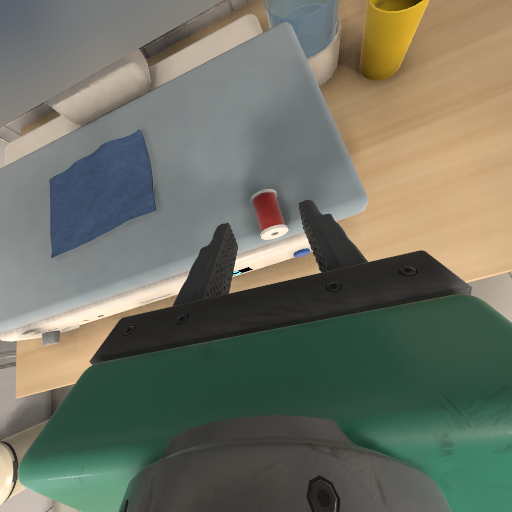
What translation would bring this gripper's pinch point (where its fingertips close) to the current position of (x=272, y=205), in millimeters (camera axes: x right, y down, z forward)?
(7, -24, 32)

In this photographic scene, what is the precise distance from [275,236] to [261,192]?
0.150ft

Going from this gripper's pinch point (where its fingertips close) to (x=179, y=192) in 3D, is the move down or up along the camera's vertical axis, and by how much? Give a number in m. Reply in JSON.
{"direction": "up", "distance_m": 0.054}

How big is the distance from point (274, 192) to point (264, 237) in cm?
4.6

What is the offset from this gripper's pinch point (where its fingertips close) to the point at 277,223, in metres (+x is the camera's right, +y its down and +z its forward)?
(0.012, -0.006, 0.027)

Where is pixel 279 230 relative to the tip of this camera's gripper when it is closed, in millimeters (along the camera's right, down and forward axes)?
(14, 0, 31)

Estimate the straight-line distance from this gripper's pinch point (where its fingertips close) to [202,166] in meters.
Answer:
0.146

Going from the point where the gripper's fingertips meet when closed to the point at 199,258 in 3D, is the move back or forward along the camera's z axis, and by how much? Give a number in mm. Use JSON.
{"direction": "back", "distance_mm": 45}

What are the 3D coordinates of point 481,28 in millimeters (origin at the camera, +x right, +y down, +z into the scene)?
(325, -328, 323)

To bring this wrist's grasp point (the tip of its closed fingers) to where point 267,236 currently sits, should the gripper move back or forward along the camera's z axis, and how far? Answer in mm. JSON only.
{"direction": "forward", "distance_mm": 39}

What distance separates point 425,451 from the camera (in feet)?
0.115

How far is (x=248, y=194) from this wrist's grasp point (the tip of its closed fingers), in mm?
83

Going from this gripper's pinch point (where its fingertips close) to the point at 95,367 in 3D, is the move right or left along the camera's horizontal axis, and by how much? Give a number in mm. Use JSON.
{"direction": "left", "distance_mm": 57}

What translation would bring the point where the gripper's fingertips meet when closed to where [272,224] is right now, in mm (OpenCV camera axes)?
(7, -5, 26)

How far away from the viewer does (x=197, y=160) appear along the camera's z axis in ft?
0.915

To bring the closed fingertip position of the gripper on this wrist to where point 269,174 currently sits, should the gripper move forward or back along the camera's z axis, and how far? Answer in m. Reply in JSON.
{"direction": "forward", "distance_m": 0.066}

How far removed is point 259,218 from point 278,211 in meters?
0.020

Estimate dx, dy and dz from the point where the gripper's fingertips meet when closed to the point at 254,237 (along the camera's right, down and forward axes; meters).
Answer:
(-0.010, 0.005, 0.058)

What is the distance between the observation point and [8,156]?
43.1 cm

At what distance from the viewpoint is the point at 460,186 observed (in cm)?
29.0
